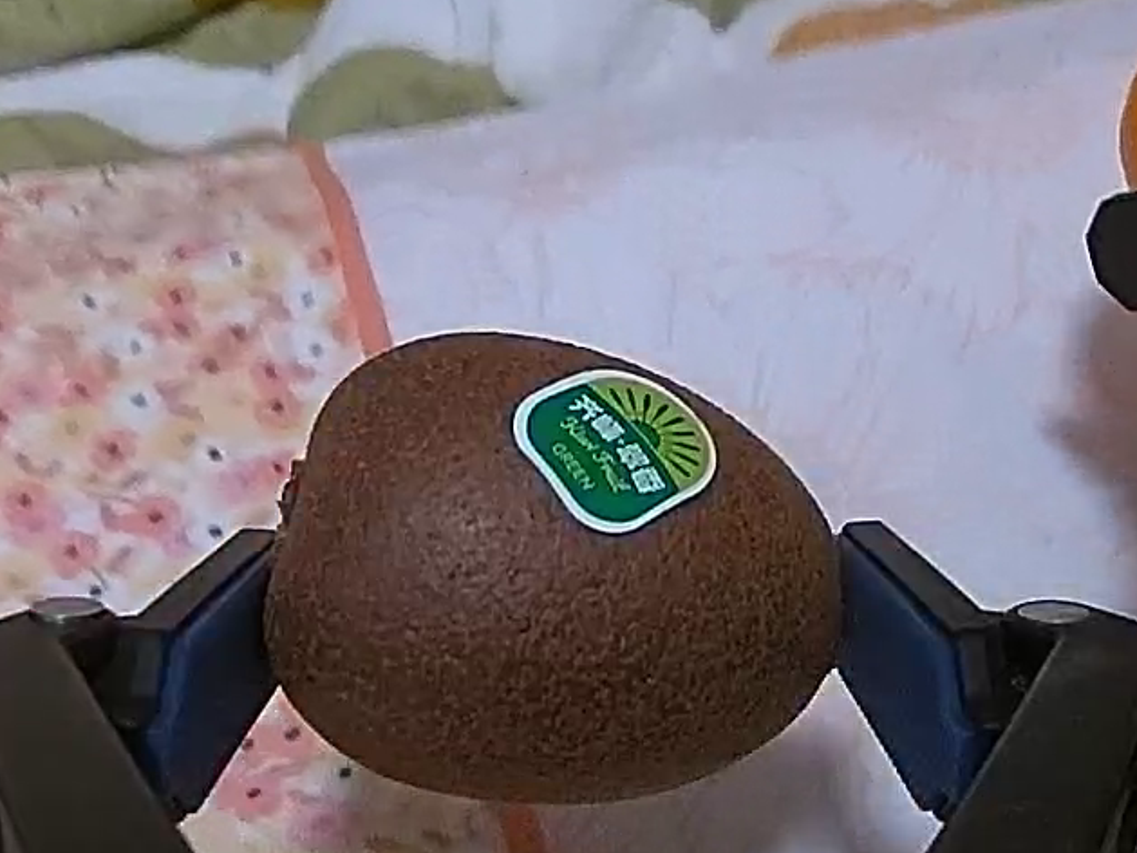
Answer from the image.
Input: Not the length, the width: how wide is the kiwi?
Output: Roughly 5.7 centimetres
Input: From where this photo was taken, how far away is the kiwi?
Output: Roughly 12.1 centimetres
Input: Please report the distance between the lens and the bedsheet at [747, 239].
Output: Roughly 27.6 centimetres
